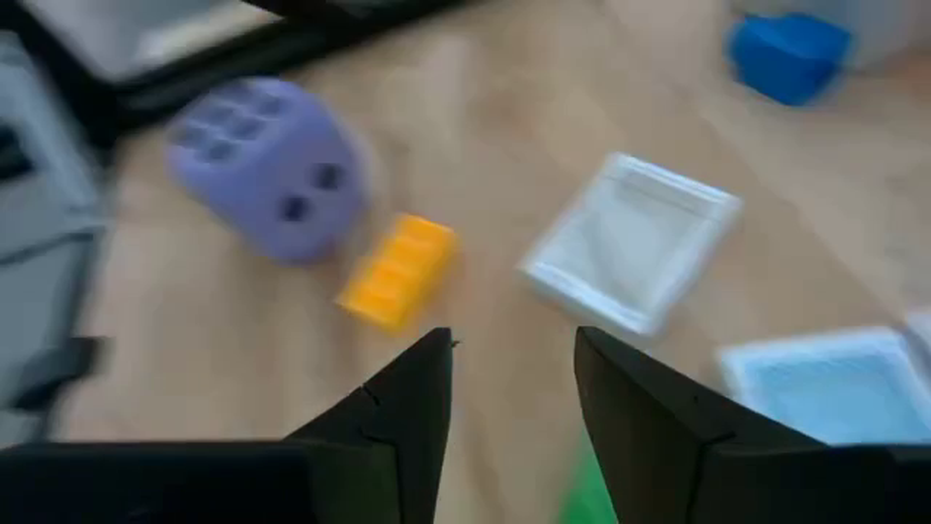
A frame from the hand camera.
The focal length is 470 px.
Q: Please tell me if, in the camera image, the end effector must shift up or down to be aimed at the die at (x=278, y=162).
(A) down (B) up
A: B
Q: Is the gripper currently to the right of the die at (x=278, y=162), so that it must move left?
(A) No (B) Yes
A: B
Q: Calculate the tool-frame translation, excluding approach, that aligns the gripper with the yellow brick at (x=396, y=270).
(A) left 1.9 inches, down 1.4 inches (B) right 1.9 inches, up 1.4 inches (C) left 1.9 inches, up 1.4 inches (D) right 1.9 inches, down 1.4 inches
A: A
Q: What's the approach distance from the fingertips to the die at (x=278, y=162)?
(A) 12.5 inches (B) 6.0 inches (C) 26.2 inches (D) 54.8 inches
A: B
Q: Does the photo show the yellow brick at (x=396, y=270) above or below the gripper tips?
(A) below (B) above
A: B
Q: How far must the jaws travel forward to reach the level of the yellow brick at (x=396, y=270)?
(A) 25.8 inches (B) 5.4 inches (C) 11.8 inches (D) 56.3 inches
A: B
